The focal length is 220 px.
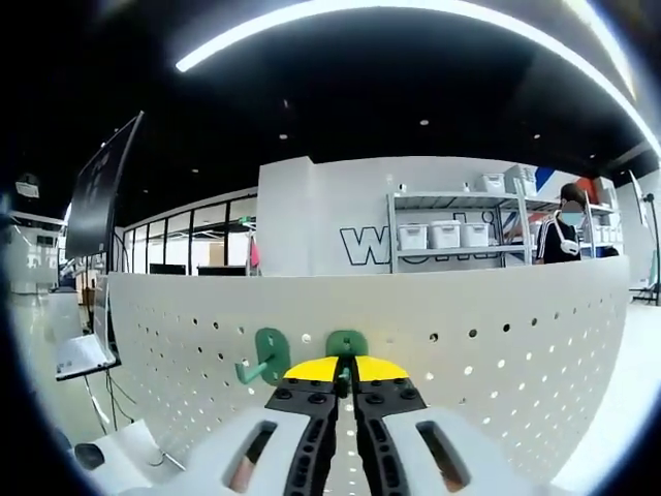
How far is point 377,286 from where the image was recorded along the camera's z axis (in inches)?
4.77

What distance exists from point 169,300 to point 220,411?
0.114 m

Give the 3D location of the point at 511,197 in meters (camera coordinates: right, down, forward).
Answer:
(1.844, -0.618, 1.813)

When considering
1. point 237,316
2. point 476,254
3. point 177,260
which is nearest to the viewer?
point 237,316

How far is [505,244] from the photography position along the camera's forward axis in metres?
2.192

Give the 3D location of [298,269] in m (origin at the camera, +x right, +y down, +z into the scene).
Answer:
(-0.525, 0.177, 2.565)

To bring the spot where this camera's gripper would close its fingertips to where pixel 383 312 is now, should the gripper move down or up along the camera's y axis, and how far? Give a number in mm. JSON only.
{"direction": "up", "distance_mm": 22}

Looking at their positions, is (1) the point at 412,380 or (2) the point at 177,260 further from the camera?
(2) the point at 177,260

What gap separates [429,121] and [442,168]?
2.227ft

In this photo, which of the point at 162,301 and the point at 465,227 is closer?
the point at 162,301

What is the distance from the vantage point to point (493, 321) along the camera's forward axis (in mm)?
107

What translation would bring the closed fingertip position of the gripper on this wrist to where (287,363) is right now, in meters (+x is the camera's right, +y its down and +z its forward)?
(-0.048, 0.016, 0.000)

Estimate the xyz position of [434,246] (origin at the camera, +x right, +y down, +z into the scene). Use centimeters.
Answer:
(87.2, -7.5, 197.0)

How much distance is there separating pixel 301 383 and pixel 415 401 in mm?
44

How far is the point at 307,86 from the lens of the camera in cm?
165.2

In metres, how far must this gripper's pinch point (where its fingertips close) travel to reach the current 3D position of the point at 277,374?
0.063

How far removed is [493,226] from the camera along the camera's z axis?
2.322m

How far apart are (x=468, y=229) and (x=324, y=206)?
173.5 centimetres

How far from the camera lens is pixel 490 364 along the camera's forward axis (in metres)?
0.105

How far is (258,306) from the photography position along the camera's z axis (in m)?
0.133

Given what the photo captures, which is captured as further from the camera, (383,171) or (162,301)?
(383,171)

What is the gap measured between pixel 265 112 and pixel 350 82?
976 mm

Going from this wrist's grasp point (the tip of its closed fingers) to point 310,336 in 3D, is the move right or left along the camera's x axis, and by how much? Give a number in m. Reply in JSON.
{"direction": "left", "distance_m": 0.031}

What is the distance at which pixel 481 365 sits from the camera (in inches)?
4.19

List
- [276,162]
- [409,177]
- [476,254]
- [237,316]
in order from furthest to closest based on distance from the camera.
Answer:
[276,162], [409,177], [476,254], [237,316]

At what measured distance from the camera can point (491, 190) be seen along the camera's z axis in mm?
1881

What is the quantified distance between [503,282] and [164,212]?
5.520 meters
